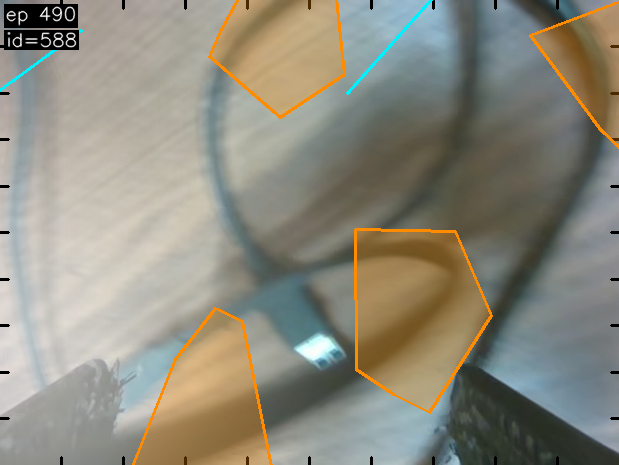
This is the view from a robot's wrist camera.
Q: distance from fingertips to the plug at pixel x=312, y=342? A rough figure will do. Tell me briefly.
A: From the fingertips, the distance to the plug at pixel x=312, y=342 comes to 5 centimetres.
